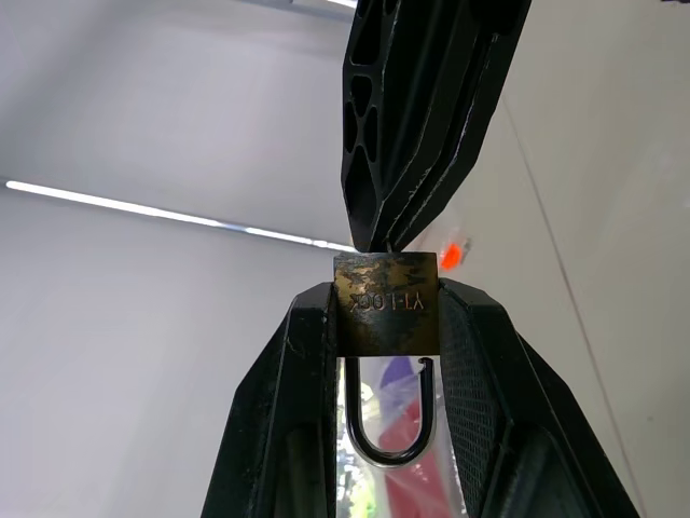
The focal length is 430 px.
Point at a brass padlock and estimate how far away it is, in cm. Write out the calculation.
Pixel: (386, 291)
Edge pixels: (385, 252), (388, 355)
Apparent size = sqrt((388 - 385)^2 + (355 - 252)^2) = 103 px
Real size: about 2.3 cm
Distance from the camera = focal length * real size / apparent size = 430 * 2.3 / 103 = 9.6 cm
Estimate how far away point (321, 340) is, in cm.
7.1
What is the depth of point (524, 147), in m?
0.397
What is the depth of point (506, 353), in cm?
6.7
